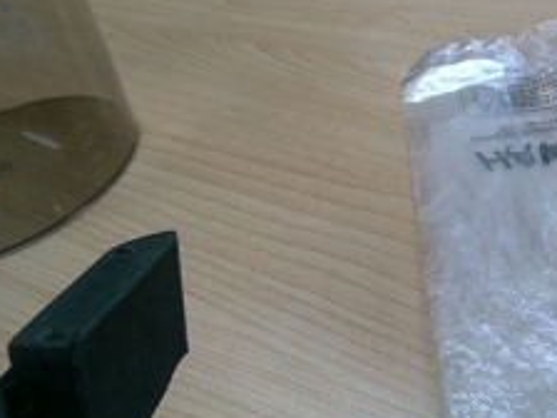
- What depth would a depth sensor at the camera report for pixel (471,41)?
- Somewhere near 295 mm.
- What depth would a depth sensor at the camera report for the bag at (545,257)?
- Somewhere near 177 mm.
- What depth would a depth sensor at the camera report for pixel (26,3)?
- Somewhere near 220 mm.
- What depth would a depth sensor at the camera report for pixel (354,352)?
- Somewhere near 172 mm.
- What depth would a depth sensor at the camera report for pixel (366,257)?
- Somewhere near 201 mm.
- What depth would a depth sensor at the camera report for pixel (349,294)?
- Somewhere near 190 mm.
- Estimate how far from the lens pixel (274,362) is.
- Its depth is about 177 mm.
